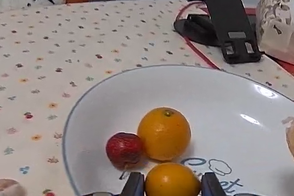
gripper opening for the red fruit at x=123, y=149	0.026 metres
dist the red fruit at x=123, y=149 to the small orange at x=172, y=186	0.087 metres
